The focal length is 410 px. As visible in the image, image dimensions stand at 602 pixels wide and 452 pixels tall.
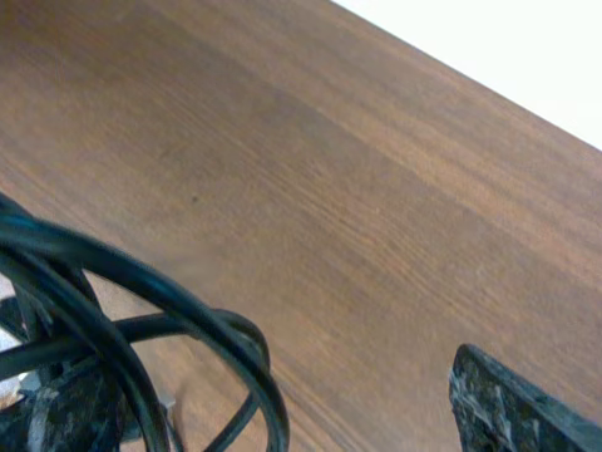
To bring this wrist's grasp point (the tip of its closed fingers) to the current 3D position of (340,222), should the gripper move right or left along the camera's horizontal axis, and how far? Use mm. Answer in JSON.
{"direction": "right", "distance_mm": 41}

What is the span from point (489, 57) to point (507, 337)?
0.290 metres

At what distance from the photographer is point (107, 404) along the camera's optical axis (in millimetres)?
78

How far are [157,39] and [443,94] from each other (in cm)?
35.0

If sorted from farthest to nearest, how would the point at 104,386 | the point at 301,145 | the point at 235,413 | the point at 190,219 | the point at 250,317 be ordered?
the point at 301,145 → the point at 190,219 → the point at 250,317 → the point at 235,413 → the point at 104,386

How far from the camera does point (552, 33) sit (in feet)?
1.244

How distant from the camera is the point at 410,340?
1.209 feet

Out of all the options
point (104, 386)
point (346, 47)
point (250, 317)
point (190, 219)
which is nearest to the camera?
point (104, 386)

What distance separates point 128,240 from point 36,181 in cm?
12.9

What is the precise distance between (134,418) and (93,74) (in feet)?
1.618

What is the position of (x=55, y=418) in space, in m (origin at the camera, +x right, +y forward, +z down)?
(-0.039, 0.063, 0.031)

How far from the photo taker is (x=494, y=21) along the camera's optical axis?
406mm

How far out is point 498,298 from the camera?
0.382 m

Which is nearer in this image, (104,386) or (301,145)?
(104,386)

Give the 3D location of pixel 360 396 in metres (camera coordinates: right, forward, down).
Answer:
(0.051, 0.352, 0.147)

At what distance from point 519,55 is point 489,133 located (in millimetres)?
81

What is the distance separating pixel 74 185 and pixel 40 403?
41.6 centimetres

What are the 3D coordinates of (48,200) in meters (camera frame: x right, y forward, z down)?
(-0.265, 0.419, -0.027)

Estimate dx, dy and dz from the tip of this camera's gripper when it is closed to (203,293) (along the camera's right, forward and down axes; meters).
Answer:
(-0.090, 0.289, 0.029)

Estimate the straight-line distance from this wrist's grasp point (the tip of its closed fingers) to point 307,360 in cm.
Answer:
28.1

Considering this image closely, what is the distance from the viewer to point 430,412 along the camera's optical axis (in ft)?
1.141

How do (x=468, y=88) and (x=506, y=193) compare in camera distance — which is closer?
(x=506, y=193)

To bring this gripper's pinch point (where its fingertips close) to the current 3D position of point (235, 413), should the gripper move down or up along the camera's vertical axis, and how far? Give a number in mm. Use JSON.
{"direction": "down", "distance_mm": 126}

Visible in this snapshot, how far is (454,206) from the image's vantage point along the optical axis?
1.362 feet

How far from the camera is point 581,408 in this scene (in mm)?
349

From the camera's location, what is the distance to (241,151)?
438 millimetres

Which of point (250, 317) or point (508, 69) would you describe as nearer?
point (250, 317)
